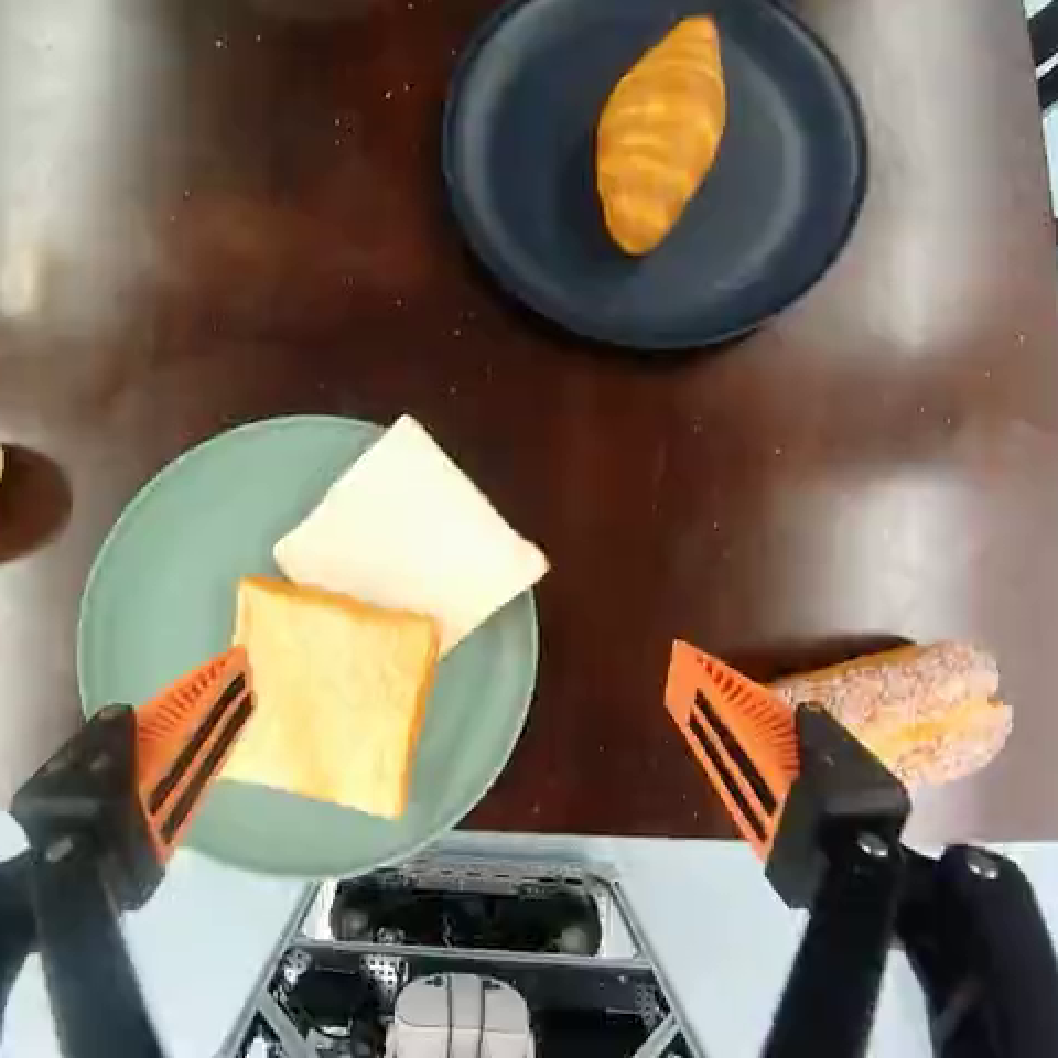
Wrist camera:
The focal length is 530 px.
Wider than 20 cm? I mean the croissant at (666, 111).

No.

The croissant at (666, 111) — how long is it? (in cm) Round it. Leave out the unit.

12

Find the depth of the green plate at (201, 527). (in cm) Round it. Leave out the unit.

32

